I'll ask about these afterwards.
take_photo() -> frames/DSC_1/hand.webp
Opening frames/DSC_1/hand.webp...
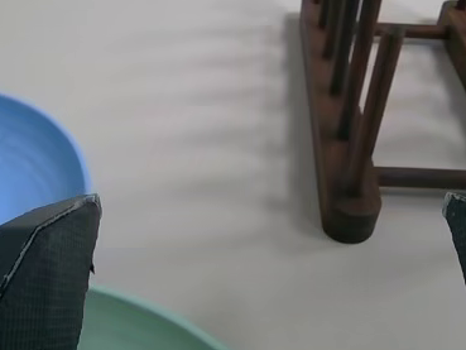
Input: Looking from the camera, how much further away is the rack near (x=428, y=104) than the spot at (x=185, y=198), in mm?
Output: Around 62 millimeters deeper.
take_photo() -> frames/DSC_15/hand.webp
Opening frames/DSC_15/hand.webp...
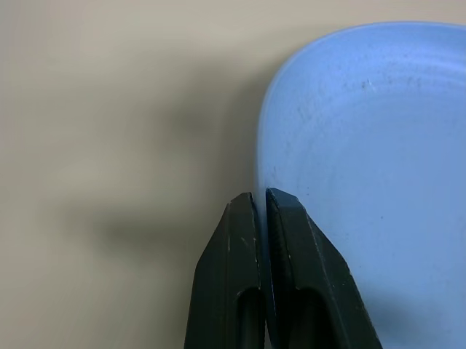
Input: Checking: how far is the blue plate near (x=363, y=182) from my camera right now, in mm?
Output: That's 122 millimeters.
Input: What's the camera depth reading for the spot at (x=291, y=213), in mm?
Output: Estimated at 78 millimeters.
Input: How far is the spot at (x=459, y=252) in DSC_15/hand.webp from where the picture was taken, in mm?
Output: 109 millimeters, roughly.
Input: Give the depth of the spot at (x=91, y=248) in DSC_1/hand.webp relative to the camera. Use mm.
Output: Around 97 millimeters.
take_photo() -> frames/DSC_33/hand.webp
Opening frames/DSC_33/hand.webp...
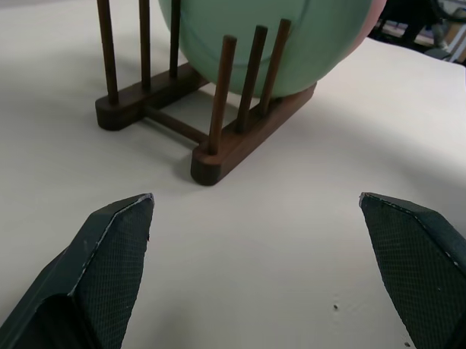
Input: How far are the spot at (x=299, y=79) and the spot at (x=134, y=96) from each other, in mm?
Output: 135 millimeters or so.
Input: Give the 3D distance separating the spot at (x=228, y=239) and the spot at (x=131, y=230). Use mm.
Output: It comes to 100 millimeters.
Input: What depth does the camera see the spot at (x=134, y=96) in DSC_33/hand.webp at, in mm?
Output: Roughly 246 millimeters from the viewpoint.
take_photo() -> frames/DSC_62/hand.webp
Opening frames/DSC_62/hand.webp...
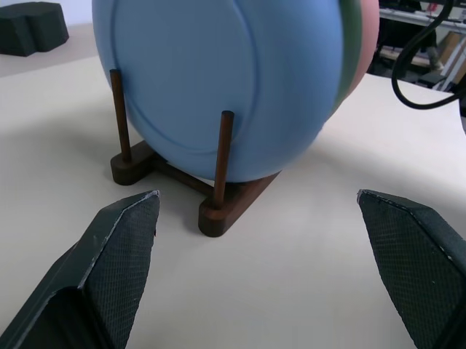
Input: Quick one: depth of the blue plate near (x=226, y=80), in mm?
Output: It's roughly 158 millimeters from the lens.
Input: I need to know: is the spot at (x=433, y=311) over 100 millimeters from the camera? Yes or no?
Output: no
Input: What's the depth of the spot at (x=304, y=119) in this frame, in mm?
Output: It's about 161 millimeters away.
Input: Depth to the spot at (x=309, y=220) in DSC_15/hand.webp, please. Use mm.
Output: I'd estimate 76 millimeters.
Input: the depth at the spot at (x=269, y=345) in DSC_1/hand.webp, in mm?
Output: 172 millimeters or so.
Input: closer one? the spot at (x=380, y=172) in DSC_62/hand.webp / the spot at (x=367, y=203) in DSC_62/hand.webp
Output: Should be the spot at (x=367, y=203) in DSC_62/hand.webp.
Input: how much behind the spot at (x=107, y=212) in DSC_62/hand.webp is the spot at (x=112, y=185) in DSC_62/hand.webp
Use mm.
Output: Estimated 167 millimeters.
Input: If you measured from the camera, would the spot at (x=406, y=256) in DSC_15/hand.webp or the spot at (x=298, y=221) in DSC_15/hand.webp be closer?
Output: That would be the spot at (x=298, y=221) in DSC_15/hand.webp.
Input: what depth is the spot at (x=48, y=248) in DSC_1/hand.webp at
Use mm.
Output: Looks like 76 millimeters.
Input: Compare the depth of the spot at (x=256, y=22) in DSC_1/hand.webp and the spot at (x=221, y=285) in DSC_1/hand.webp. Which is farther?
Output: The more distant is the spot at (x=256, y=22) in DSC_1/hand.webp.
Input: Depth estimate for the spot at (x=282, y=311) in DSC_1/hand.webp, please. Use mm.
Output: The camera is 182 millimeters from the spot at (x=282, y=311) in DSC_1/hand.webp.
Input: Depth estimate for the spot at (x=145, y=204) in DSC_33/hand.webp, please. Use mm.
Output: Its depth is about 94 millimeters.
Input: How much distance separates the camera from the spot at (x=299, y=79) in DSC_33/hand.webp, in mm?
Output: 241 millimeters, roughly.
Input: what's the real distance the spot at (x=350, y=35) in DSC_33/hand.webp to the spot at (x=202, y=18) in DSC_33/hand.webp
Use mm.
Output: It comes to 115 millimeters.
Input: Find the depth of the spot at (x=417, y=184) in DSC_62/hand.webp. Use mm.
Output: I'd say 298 millimeters.
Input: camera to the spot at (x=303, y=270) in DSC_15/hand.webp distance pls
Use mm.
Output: Estimated at 63 millimeters.
